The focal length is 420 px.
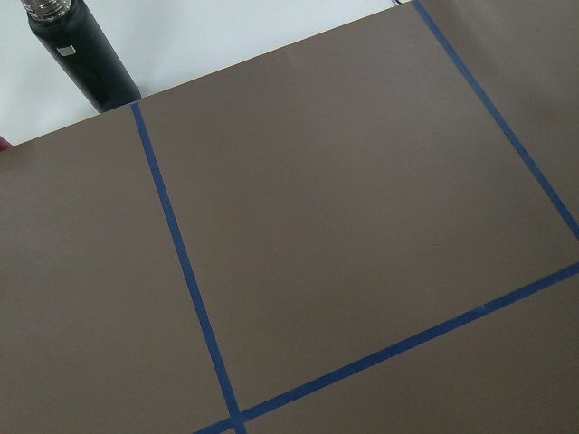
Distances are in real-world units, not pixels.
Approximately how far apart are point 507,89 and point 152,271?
1.548ft

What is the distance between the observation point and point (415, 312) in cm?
42.6

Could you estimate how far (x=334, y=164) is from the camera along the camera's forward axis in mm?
491

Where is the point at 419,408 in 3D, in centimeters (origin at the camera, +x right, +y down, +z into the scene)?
(12.1, 17.7, 39.4)

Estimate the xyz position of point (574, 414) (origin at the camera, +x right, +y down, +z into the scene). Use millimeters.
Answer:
(262, 180, 385)

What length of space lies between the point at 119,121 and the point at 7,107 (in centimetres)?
25.3

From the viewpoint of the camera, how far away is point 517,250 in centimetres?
44.1

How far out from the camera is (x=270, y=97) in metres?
0.529

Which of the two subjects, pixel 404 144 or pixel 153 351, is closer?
pixel 153 351

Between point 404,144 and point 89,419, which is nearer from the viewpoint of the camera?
point 89,419

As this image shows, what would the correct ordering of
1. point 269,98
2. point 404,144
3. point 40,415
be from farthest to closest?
point 269,98, point 404,144, point 40,415

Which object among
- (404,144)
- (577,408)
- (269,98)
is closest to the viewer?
(577,408)

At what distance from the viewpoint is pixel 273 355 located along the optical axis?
0.420 metres

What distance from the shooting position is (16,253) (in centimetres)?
47.4

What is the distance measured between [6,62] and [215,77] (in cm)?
39.0

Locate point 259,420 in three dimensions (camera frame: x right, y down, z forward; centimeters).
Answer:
(-2.9, 19.1, 40.0)

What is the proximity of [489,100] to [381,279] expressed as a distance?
0.263m

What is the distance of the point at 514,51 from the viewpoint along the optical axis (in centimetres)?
53.4

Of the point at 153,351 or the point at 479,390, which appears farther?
the point at 153,351

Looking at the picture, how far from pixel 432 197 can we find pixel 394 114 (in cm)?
11.5

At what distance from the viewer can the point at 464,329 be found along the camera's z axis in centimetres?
41.6

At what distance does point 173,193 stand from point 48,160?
0.550 ft

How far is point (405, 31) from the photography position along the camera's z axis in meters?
0.554
